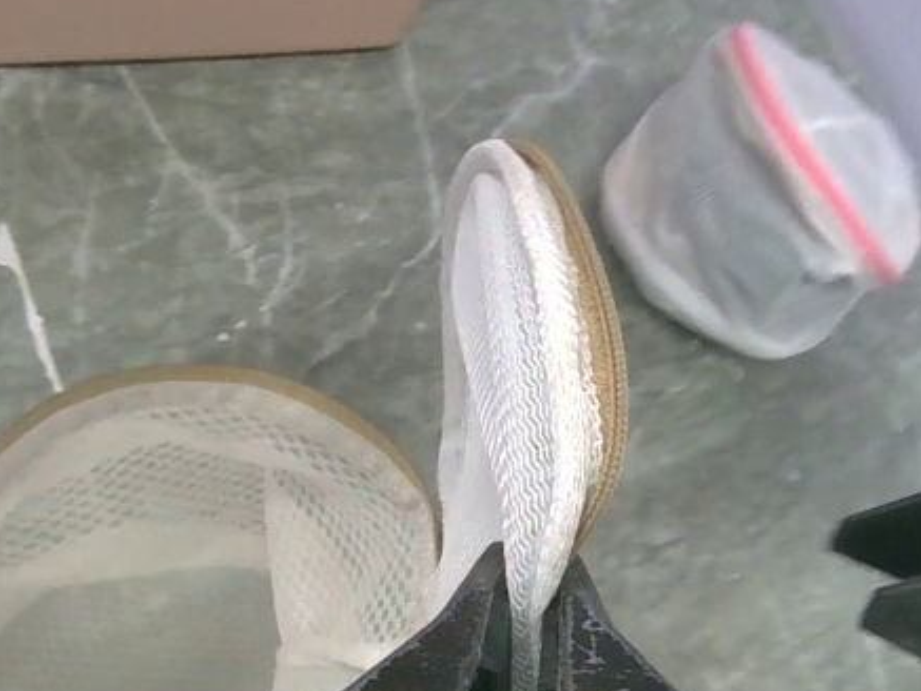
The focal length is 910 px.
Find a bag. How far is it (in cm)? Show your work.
Position in the image: (761, 194)
Edge pixels: (665, 311), (858, 103)
Size in pixels = sqrt((858 - 665)^2 + (311 - 103)^2) = 284 px
Physical size ≈ 13.9 cm
Depth = focal length * physical size / size in pixels = 910 * 13.9 / 284 = 44.5 cm
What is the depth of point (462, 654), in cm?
9.6
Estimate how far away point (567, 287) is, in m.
0.125
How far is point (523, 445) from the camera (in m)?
0.121
